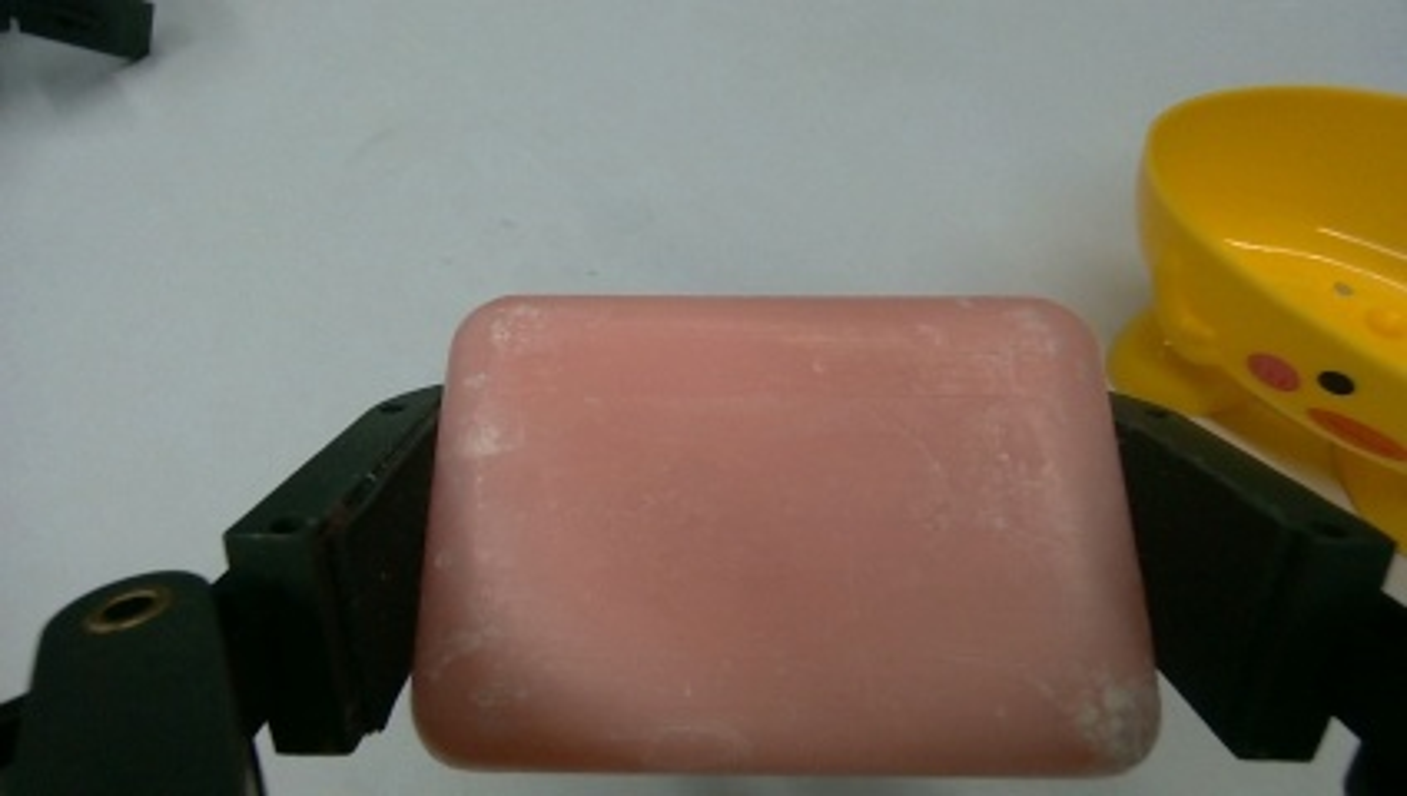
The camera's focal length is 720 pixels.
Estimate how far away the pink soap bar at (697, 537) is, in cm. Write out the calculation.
Physical size ≈ 7.3 cm
Opposite edges: (429, 537), (1129, 537)
Size in pixels = 1129 - 429 = 700 px
Distance from the camera = focal length · physical size / size in pixels = 720 · 7.3 / 700 = 7.5 cm
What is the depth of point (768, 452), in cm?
7.6
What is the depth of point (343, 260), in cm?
23.1
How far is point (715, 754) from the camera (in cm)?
6.8
